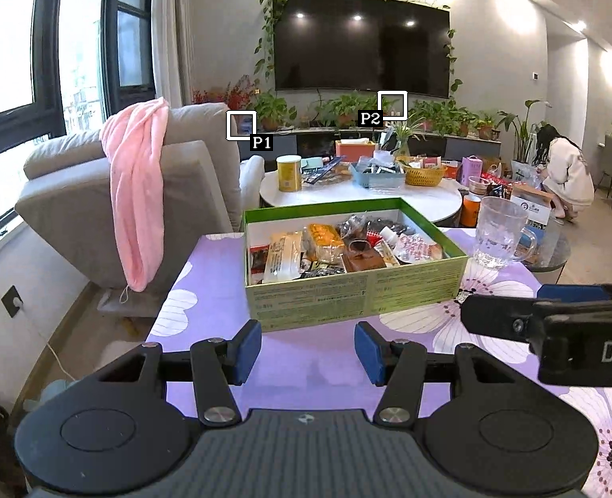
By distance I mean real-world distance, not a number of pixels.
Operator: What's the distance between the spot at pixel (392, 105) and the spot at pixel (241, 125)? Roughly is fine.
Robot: about 1.3 meters
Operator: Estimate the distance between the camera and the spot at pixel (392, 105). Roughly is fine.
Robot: about 2.3 meters
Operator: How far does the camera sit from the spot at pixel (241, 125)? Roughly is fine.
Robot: about 2.3 meters
